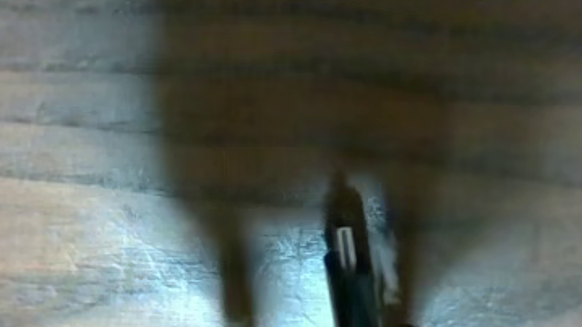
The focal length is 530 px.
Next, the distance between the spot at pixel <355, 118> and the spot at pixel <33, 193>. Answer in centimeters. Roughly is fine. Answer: 5 cm
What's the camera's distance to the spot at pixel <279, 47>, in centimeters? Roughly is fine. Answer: 7 cm
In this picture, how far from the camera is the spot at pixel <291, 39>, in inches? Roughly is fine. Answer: 3 in
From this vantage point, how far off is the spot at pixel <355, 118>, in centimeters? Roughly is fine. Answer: 8 cm
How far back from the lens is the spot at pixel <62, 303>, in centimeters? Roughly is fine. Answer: 10 cm
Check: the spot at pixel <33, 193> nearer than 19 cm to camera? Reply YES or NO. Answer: YES
